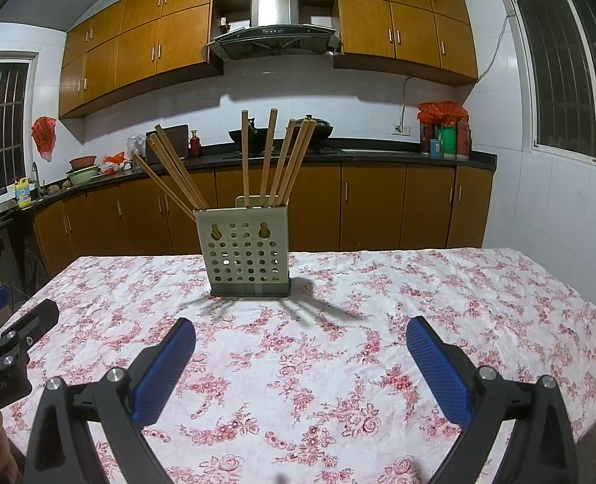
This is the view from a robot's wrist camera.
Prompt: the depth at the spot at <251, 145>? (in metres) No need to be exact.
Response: 1.60 metres

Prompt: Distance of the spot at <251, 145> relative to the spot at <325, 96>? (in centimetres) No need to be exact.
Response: 76 centimetres

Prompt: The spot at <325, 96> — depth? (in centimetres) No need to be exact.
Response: 179 centimetres

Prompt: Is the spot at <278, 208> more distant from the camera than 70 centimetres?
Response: No

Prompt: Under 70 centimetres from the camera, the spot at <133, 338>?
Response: Yes

